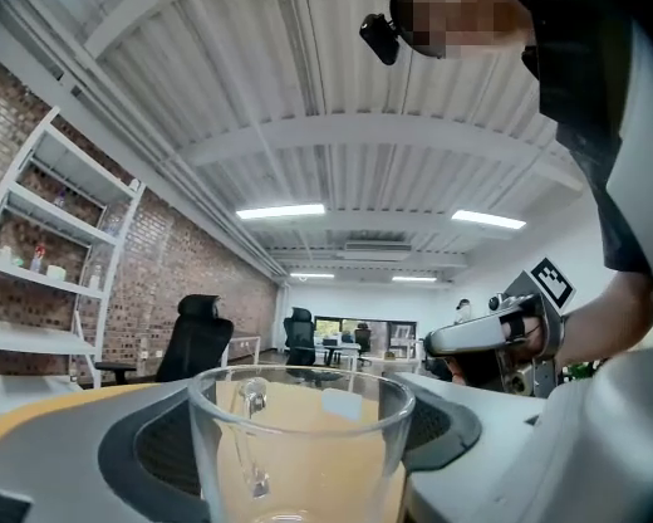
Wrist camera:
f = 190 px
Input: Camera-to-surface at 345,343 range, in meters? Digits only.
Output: 2.70
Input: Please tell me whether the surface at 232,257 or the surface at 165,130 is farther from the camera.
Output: surface at 232,257
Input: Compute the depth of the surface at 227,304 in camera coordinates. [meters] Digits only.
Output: 3.43
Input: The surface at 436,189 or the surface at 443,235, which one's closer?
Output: surface at 436,189
